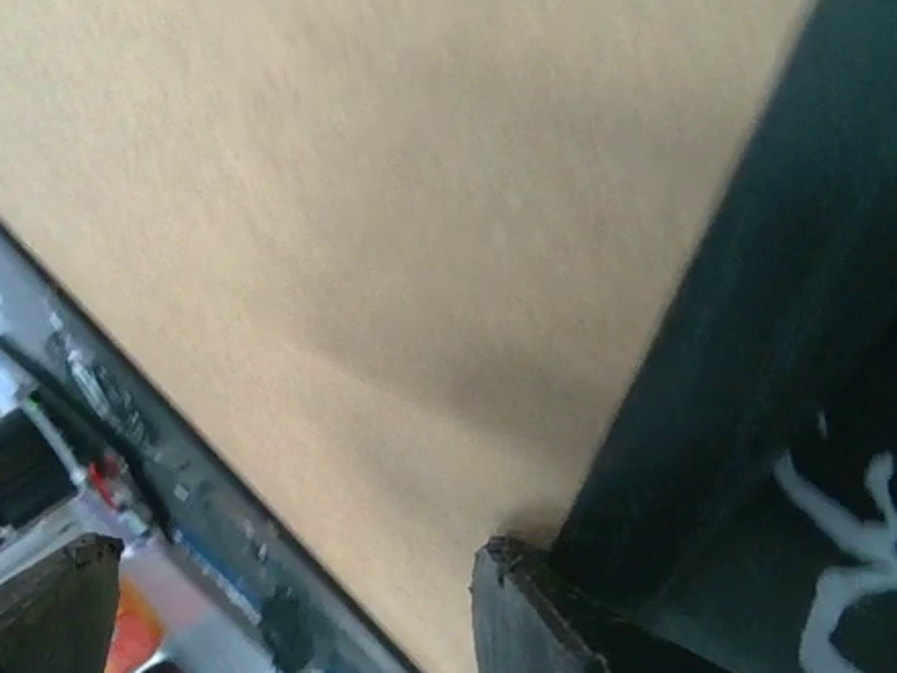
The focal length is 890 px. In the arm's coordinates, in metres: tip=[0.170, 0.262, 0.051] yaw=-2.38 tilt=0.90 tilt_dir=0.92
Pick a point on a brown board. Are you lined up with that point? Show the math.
Brown board: at (354, 164)
Spot straight below the gripper: (436, 446)
Gap right in the image ~ -0.024 m
Gap up in the image ~ 0.048 m
Image right, in the arm's axes = (cos(yaw), sin(yaw)) = (cos(-2.38), sin(-2.38)) = (-0.724, -0.690)
Image up, in the arm's axes = (-sin(yaw), cos(yaw)) = (0.690, -0.724)
Move = gap right * image right + gap up * image up = -0.024 * (-0.724, -0.690) + 0.048 * (0.690, -0.724) = (0.050, -0.018) m
Goal = tip + move = (0.170, 0.262) + (0.050, -0.018) = (0.220, 0.244) m
Distance to move = sqrt(0.050**2 + (-0.018)**2) = 0.053 m
Lined up (within 0.02 m)? 0.053 >= 0.02, so no
